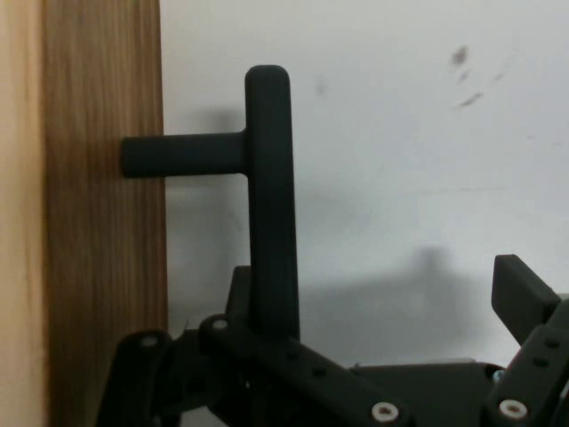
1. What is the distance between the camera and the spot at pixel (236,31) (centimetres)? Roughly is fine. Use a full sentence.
The estimated depth of the spot at pixel (236,31) from the camera is 22 cm.
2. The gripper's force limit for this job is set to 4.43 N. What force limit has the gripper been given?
The gripper's force limit is 4.43 N.
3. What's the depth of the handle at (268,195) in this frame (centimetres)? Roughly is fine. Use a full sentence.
The camera sees the handle at (268,195) at a depth of 14 cm.
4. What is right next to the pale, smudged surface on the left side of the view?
A strip of brown wood runs along the left side of the pale surface.
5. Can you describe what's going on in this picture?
A black T-shaped bar stands out against a pale, slightly smudged surface, with brown wood along the left side. The dark jaws of a gripper come in from the bottom, and one of them is right by the lower end of the bar. Soft shadows fall on the pale surface.
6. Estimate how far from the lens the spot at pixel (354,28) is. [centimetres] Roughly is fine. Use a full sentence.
The spot at pixel (354,28) has a depth from the camera of 22 cm.
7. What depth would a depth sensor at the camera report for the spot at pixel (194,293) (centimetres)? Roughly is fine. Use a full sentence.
The depth of the spot at pixel (194,293) is 22 cm.
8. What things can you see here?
A black T-shaped handle, wood, a pale surface and gripper jaws.
